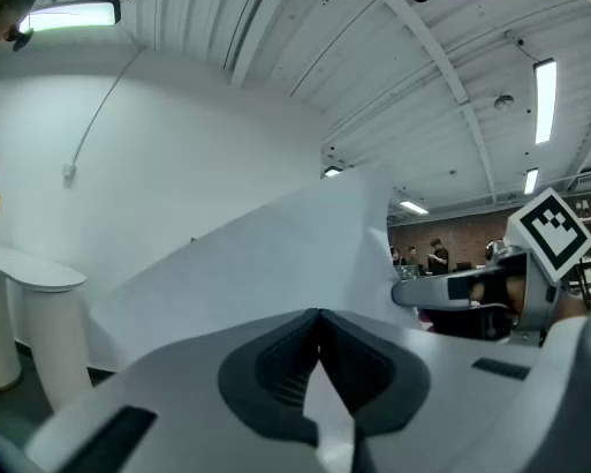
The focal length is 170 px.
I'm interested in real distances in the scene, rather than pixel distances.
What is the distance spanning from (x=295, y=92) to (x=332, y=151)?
1.144 meters

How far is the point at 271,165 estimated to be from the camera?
1.353 m

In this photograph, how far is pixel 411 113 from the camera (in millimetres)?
1449

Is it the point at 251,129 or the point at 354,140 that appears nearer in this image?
the point at 251,129

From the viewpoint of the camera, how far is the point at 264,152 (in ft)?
4.372

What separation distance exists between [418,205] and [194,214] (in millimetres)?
4258

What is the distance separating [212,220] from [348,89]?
176.1 cm

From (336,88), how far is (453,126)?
1.564 m

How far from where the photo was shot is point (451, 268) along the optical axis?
362.9 cm

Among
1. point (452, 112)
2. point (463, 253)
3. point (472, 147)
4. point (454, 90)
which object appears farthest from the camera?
point (463, 253)

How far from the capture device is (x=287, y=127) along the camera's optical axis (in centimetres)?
145.5

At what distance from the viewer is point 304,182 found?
1.494 metres

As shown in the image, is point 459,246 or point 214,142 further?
point 459,246

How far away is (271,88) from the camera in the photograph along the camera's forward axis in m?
1.398

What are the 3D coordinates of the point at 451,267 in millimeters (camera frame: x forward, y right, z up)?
(3633, 4197, -914)

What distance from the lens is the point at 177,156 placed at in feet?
3.364

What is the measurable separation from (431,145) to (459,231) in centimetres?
331.1

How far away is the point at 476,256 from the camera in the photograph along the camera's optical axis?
3.105m

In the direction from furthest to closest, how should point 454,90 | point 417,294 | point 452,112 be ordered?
point 452,112 > point 454,90 > point 417,294

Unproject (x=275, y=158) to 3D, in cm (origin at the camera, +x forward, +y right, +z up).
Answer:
(137.6, -17.4, 64.7)

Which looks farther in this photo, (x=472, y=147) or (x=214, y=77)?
(x=472, y=147)

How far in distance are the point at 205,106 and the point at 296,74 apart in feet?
2.927

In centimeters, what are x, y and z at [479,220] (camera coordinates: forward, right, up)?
(311.7, 485.9, 34.3)
